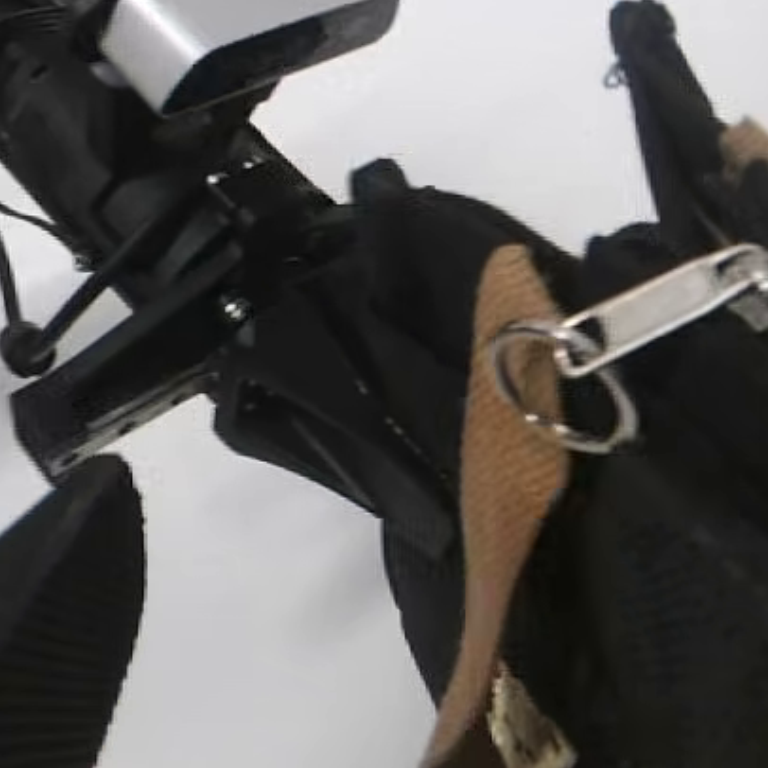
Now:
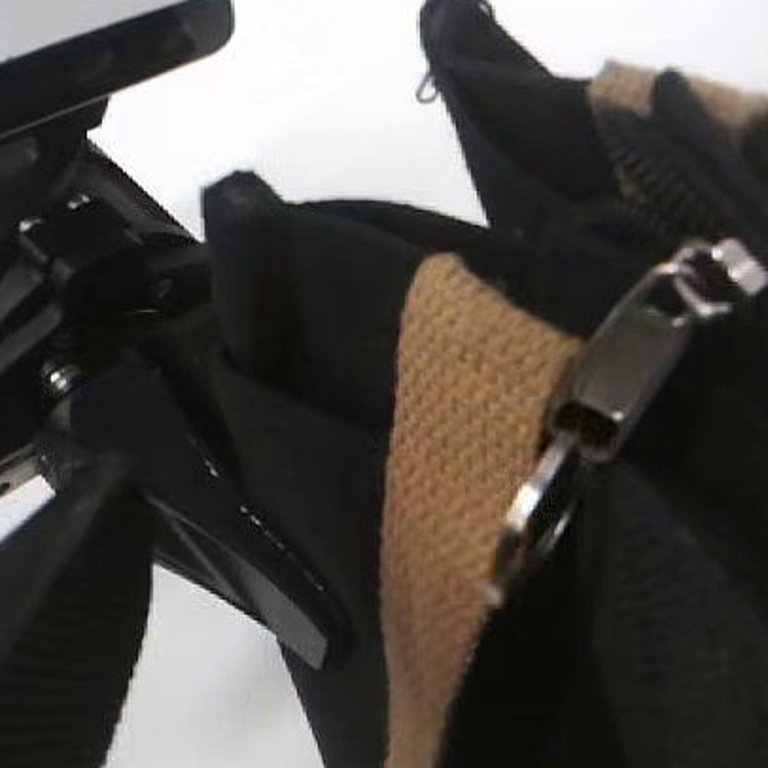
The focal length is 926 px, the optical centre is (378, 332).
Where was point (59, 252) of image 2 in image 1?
[243, 202]
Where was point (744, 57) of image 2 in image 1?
out of view
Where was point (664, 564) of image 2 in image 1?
on the gripper
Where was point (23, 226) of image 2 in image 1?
[211, 179]
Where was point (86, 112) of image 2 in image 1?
[262, 84]
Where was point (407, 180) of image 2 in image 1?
[474, 166]
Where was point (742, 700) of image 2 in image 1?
on the gripper
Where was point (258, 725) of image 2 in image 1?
[344, 627]
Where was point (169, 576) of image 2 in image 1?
[256, 501]
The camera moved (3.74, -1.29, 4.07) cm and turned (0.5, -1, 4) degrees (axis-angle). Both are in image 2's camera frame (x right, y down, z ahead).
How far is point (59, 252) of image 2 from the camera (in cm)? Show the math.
Match in image 1: (243, 202)
Lens distortion: small
With the camera's turn undone = (243, 202) rotated by (-0.5, 1, -4) degrees = (251, 220)
Disparity in x = 251 - 59 = 192 px
Pixels from centre = 251 - 378 = -127 px
Depth = (focal length * move right - pixels from centre * move ahead) / disparity = (926 * 3.74 - (-127) * 4.07) / 192 = (3463.24 - (-516.89)) / 192 = 3980.13 / 192 = 20.7 cm
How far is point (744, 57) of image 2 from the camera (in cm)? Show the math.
Match in image 1: out of view, so can't triangulate
Depth by eye: about 38.0 cm
